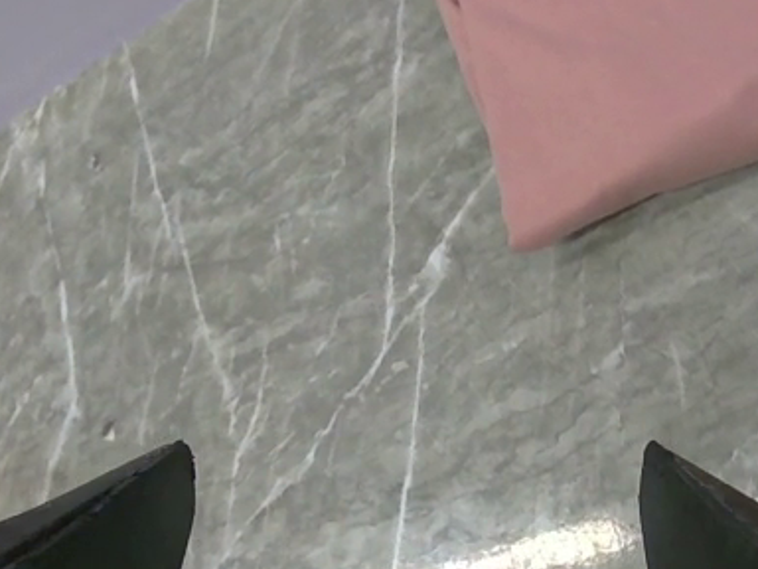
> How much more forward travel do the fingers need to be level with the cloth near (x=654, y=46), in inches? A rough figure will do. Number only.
9
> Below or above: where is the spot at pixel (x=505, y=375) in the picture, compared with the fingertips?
above
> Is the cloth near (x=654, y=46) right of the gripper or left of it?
right
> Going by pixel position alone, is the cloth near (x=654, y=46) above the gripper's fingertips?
yes
